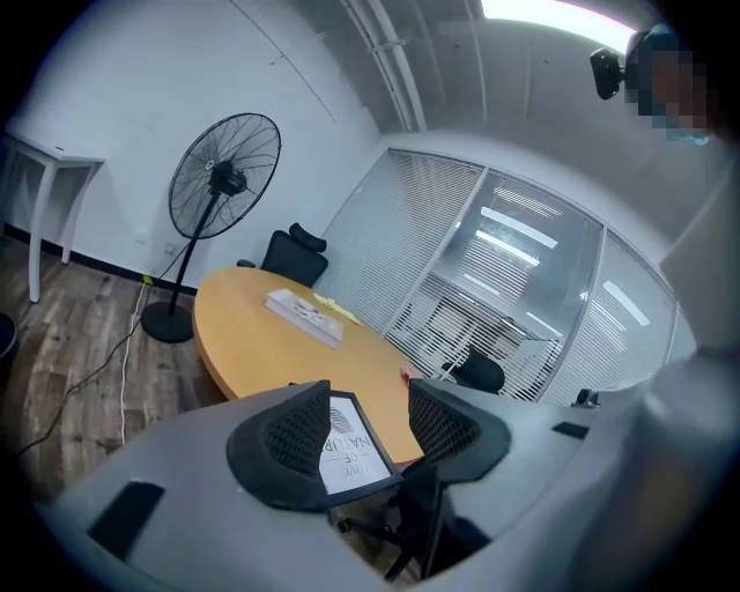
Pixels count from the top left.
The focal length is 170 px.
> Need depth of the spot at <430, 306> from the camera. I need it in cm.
112.8 cm
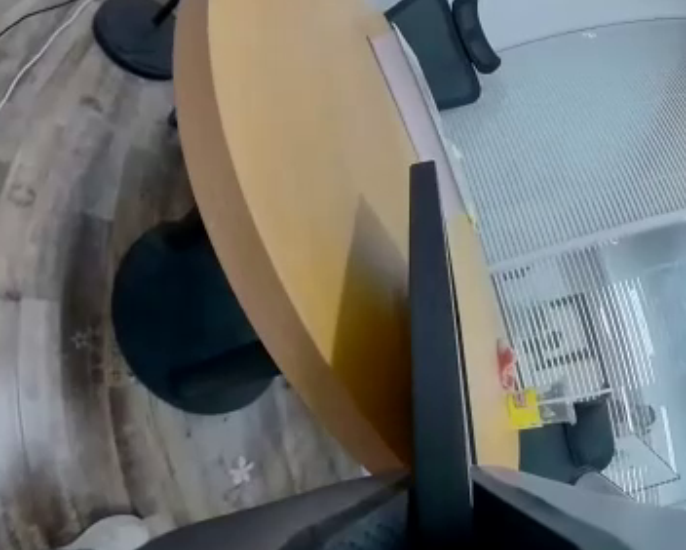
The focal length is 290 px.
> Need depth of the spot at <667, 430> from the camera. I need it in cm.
48.6 cm
